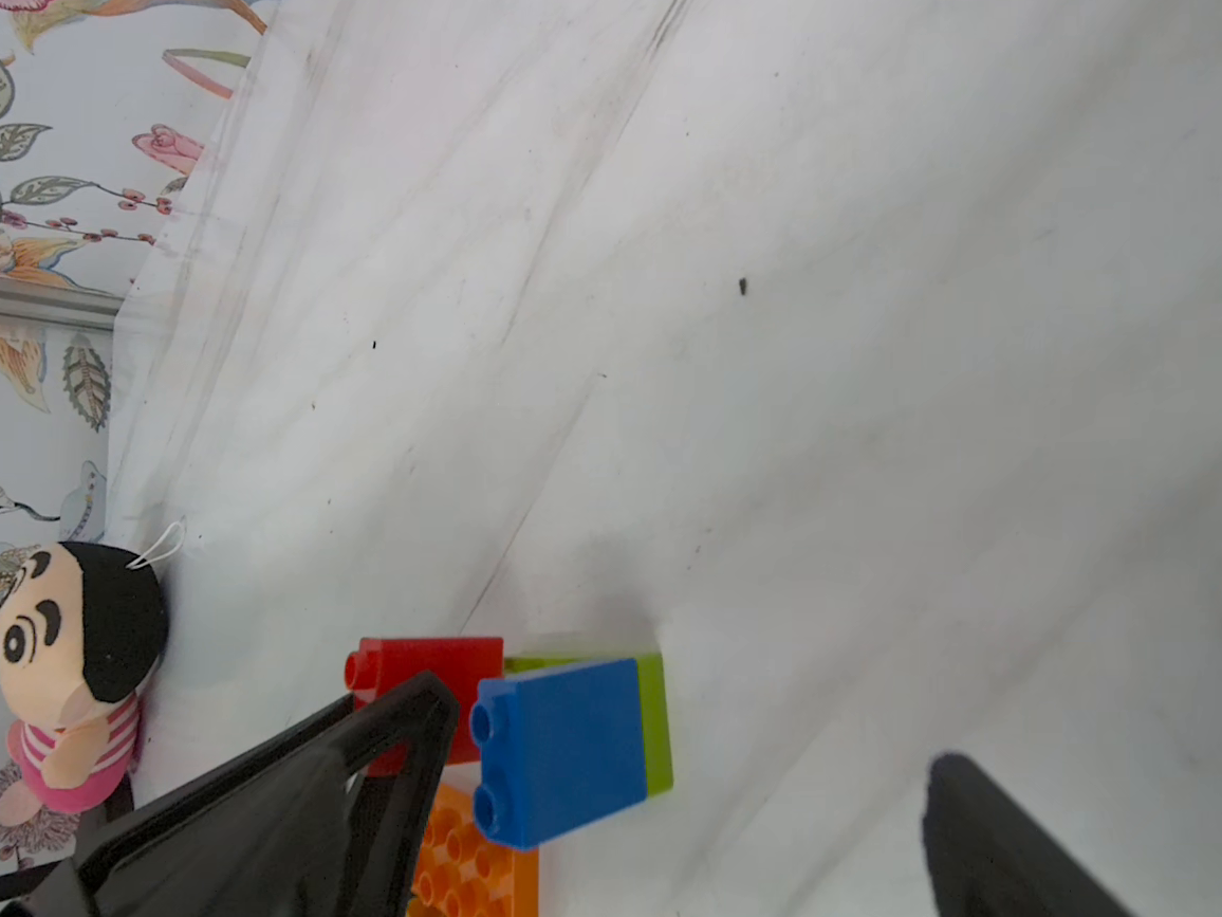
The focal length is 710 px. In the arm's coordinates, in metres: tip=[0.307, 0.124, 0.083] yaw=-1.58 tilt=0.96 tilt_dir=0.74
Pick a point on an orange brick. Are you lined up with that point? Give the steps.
Orange brick: pixel (477, 877)
Where the gripper would land if lowered straight down: (884, 718)
Gap right in the picture ≈ -0.130 m
Gap up in the picture ≈ -0.062 m
Picture right, in the arm's axes = (cos(yaw), sin(yaw)) = (cos(-1.58), sin(-1.58)) = (-0.009, -1.000)
Picture up, in the arm's axes = (-sin(yaw), cos(yaw)) = (1.000, -0.009)
Move = gap right × picture right + gap up × picture up = -0.130 × (-0.009, -1.000) + (-0.062) × (1.000, -0.009) = (-0.061, 0.131) m
Target = tip + move = (0.307, 0.124) + (-0.061, 0.131) = (0.246, 0.255) m
Length of the move = √((-0.061)² + 0.131²) = 0.145 m
Lined up (within 0.02 m)? 0.145 ≥ 0.02, so no
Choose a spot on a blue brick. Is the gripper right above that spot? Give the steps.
Blue brick: pixel (554, 718)
Where the gripper would land if lowered straight down: (884, 718)
Gap right in the picture ≈ -0.055 m
Gap up in the picture ≈ -0.003 m
Picture right, in the arm's axes = (cos(yaw), sin(yaw)) = (cos(-1.58), sin(-1.58)) = (-0.009, -1.000)
Picture up, in the arm's axes = (-sin(yaw), cos(yaw)) = (1.000, -0.009)
Move = gap right × picture right + gap up × picture up = -0.055 × (-0.009, -1.000) + (-0.003) × (1.000, -0.009) = (-0.003, 0.055) m
Target = tip + move = (0.307, 0.124) + (-0.003, 0.055) = (0.304, 0.179) m
Length of the move = √((-0.003)² + 0.055²) = 0.055 m
Lined up (within 0.02 m)? 0.055 ≥ 0.02, so no
